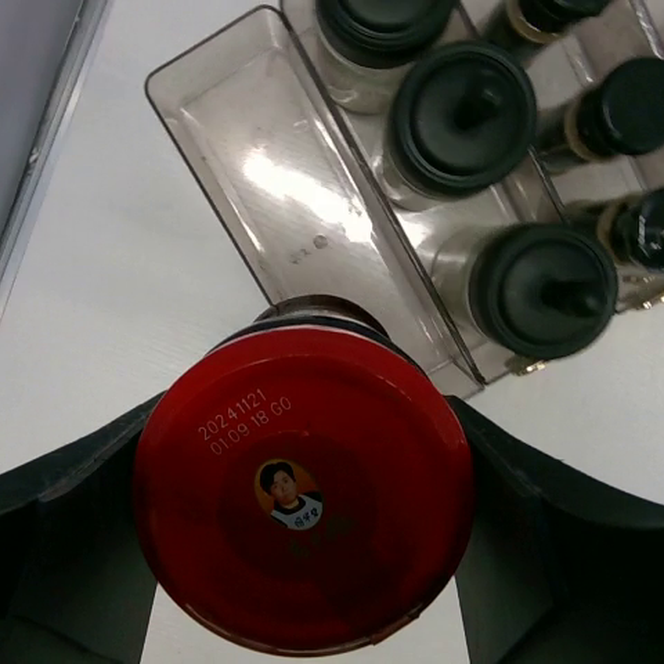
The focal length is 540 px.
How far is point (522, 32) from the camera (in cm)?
25.3
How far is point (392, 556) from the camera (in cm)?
10.1
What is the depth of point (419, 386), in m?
0.10
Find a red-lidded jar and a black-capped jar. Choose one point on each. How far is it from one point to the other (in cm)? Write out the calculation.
Red-lidded jar: at (305, 471), depth ≈ 9.8 cm
Black-capped jar: at (631, 114), depth ≈ 22.9 cm
Offset across the image ≈ 18.0 cm
Depth offset = 22.9 − 9.8 = 13.1 cm
Distance = √(offset across the image² + depth offset²) = √(18.0² + 13.1²) = 22.3 cm
